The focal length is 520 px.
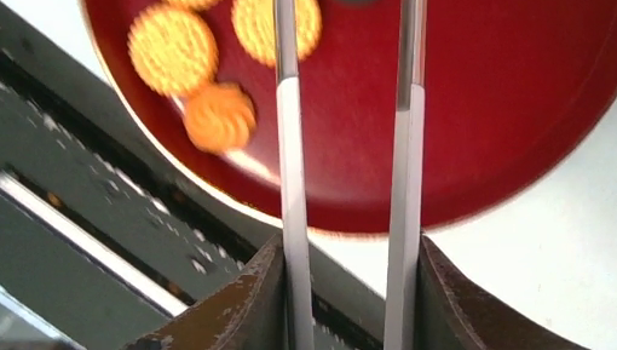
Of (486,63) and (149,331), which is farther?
(149,331)

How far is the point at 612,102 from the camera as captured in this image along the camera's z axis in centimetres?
26.0

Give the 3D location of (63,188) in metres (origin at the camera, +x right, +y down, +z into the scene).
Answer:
(-0.153, 0.009, 0.343)

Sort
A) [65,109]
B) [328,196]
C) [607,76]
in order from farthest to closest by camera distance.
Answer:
[65,109] → [328,196] → [607,76]

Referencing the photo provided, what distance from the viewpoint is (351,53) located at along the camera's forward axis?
296 millimetres

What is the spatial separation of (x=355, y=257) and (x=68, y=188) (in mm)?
186

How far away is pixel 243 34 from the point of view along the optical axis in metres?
0.29

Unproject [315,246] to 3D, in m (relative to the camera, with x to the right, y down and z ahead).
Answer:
(0.005, 0.046, 0.337)

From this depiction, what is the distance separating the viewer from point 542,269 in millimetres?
314

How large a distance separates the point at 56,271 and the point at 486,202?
276 millimetres

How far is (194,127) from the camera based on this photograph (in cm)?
30.6

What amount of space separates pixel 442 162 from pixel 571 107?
79 millimetres

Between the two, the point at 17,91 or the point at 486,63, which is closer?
the point at 486,63

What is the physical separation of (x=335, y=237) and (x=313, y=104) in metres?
0.08

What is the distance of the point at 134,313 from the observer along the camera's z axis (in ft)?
1.16

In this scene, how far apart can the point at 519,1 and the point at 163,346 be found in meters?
0.27

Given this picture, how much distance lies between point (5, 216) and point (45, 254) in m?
0.03

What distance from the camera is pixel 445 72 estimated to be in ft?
0.95

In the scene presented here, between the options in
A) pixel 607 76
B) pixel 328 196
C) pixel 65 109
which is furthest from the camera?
pixel 65 109

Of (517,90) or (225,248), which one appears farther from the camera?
(225,248)

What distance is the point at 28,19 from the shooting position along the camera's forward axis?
32.3 cm

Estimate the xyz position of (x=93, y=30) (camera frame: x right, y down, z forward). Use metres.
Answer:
(-0.114, -0.077, 0.292)

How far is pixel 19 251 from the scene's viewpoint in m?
0.35
